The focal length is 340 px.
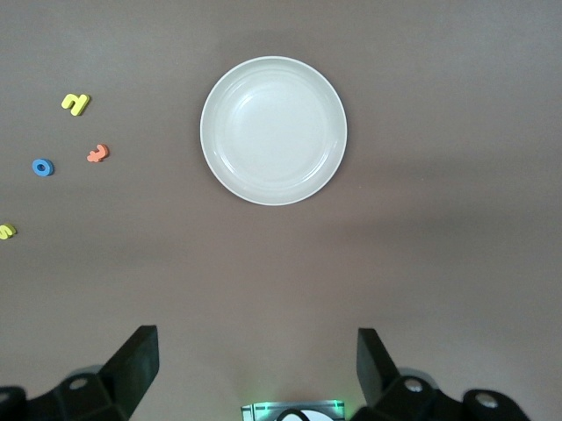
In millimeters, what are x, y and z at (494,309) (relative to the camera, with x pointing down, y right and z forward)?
(166, 360, 573)

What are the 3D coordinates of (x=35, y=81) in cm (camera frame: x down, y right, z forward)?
(-17.7, -33.5, 45.6)

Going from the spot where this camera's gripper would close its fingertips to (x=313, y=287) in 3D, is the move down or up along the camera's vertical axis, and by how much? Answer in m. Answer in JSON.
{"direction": "down", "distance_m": 0.064}

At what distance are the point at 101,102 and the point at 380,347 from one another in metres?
0.49

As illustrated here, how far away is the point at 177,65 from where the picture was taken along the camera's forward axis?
0.45 metres

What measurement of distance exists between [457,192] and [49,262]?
0.65 meters

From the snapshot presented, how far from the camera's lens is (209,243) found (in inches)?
20.99

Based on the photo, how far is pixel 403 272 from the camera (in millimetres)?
550

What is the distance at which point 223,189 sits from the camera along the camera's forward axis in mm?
505

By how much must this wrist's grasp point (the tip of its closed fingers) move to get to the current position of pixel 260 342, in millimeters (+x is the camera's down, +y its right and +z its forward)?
(170, -29, 431)

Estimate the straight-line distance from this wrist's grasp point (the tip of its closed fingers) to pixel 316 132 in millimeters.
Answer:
358

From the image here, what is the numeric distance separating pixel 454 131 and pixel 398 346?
376 mm

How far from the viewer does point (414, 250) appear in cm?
53.7

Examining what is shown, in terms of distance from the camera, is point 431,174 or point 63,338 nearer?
point 431,174

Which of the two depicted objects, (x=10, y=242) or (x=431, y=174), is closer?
(x=431, y=174)

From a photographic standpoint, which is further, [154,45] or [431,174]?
[431,174]

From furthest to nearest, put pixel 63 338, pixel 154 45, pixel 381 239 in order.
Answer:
pixel 63 338, pixel 381 239, pixel 154 45

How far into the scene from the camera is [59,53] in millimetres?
445

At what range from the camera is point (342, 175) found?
498 mm

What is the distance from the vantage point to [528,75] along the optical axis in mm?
456

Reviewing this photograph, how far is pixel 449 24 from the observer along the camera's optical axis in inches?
17.14

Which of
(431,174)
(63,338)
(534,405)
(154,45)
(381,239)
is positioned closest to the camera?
(154,45)

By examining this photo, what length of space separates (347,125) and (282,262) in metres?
0.23

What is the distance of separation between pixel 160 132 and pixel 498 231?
533 millimetres

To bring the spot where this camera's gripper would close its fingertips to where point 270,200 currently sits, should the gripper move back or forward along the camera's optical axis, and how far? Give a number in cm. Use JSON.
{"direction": "forward", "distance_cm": 32.9}

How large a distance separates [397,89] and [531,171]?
241mm

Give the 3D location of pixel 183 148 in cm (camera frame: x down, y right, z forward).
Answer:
(-9.1, -14.2, 48.6)
